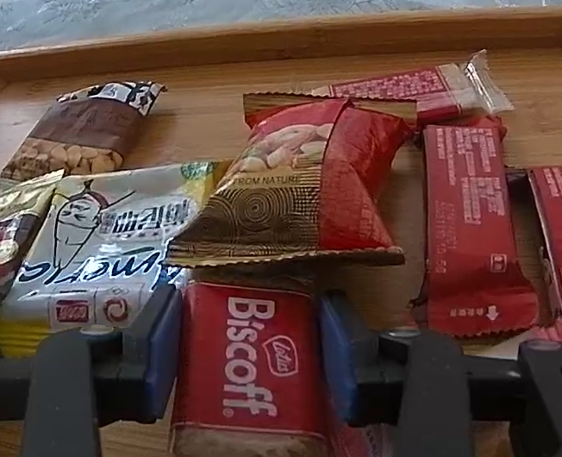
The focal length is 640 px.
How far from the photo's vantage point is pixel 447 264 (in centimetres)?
16.6

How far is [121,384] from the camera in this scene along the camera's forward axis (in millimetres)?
94

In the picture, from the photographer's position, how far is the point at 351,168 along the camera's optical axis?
0.576 feet

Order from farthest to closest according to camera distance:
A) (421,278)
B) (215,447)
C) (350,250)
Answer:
1. (421,278)
2. (350,250)
3. (215,447)

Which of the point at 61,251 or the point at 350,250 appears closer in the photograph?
the point at 350,250

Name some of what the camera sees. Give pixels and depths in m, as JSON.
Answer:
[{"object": "red Biscoff biscuit pack", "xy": [249, 385], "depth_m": 0.141}]

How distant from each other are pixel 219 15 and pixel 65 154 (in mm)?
139

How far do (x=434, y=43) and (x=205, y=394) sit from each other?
0.20 m

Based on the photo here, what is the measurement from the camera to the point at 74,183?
0.717 feet

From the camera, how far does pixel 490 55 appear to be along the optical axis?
0.26 m

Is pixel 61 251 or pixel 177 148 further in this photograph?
pixel 177 148

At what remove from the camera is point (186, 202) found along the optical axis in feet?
0.65

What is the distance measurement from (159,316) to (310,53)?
19.5cm

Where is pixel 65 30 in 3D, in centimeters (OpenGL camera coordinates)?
(-13.3, 12.0, -36.7)

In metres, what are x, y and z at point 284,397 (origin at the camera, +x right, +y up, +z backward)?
(0.001, -0.038, -0.140)

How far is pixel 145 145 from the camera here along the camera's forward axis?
0.855 ft

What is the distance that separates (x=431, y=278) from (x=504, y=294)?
0.066ft

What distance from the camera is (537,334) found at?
0.506ft
